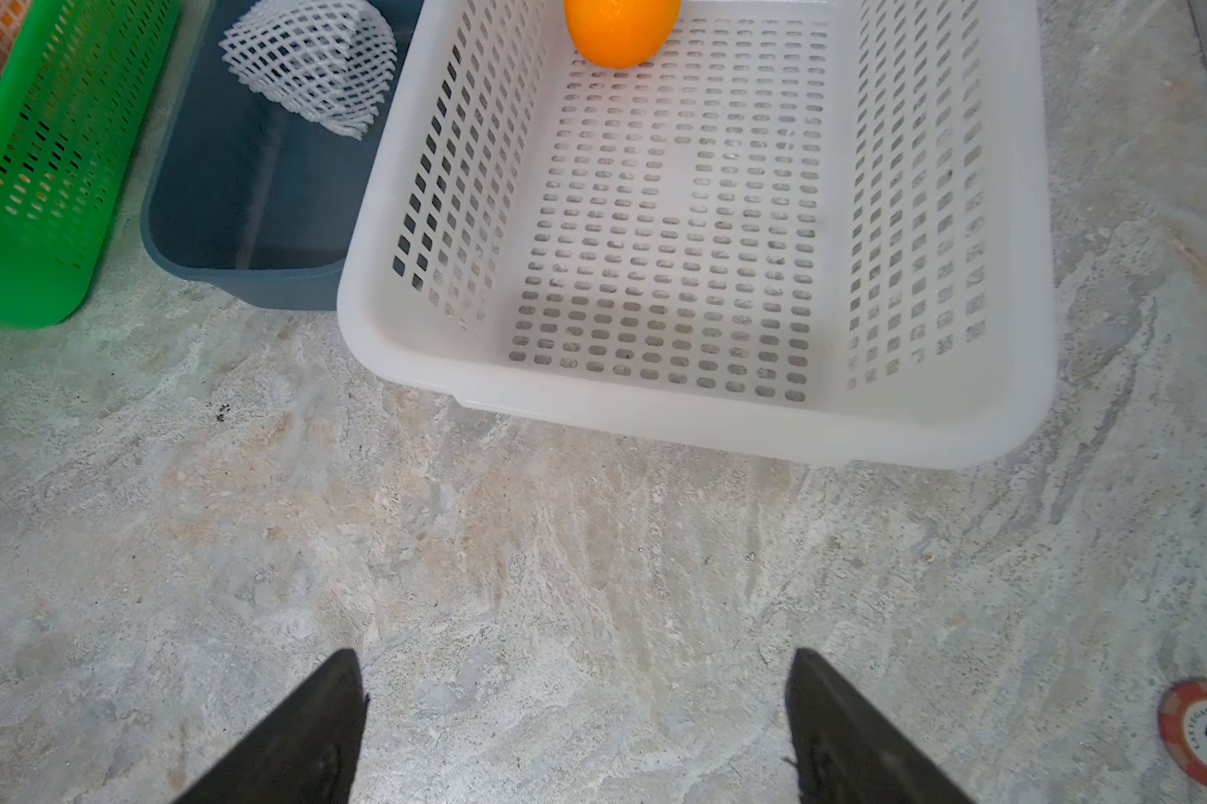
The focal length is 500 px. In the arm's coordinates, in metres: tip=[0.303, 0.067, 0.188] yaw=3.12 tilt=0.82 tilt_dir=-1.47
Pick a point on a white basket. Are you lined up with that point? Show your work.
White basket: pixel (729, 245)
Going straight down, the gripper lands at: (614, 614)
Gap right in the picture ≈ 0.074 m
Gap up in the picture ≈ 0.193 m
Picture right, in the arm's axes = (cos(yaw), sin(yaw)) = (cos(3.12), sin(3.12)) = (-1.000, 0.022)
Picture up, in the arm's axes = (-sin(yaw), cos(yaw)) = (-0.022, -1.000)
Move = gap right × picture right + gap up × picture up = 0.074 × (-1.000, 0.022) + 0.193 × (-0.022, -1.000) = (-0.078, -0.191) m
Target = tip + move = (0.303, 0.067) + (-0.078, -0.191) = (0.225, -0.124) m
Length of the move = √((-0.078)² + (-0.191)²) = 0.206 m
Lined up (within 0.02 m)? 0.206 ≥ 0.02, so no
